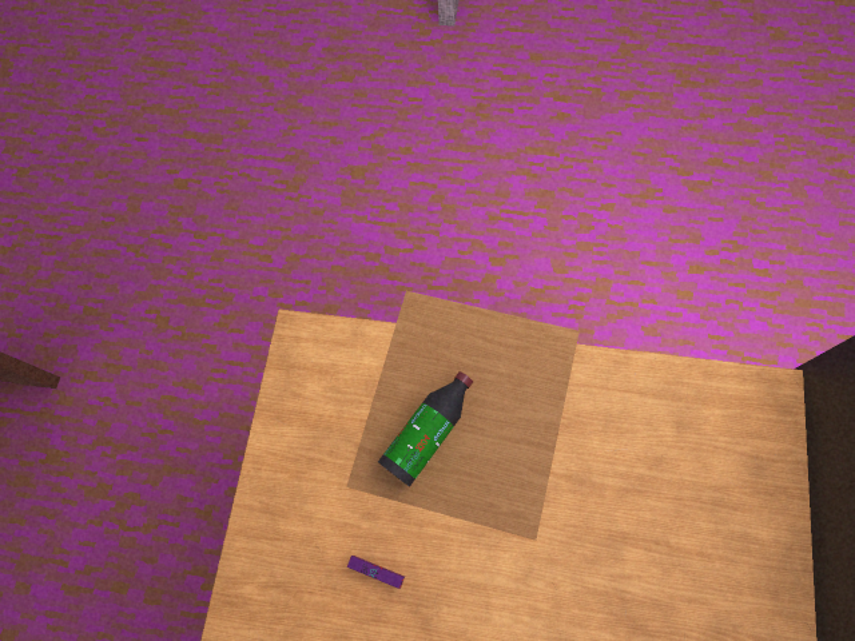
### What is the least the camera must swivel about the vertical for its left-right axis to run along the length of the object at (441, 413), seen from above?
53 degrees

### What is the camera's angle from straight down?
20 degrees

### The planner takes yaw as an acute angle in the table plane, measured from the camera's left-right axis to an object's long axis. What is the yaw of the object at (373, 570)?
21 degrees

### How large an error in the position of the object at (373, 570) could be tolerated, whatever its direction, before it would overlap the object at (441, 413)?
12.7 centimetres

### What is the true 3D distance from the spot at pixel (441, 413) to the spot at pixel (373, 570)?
26.1 centimetres

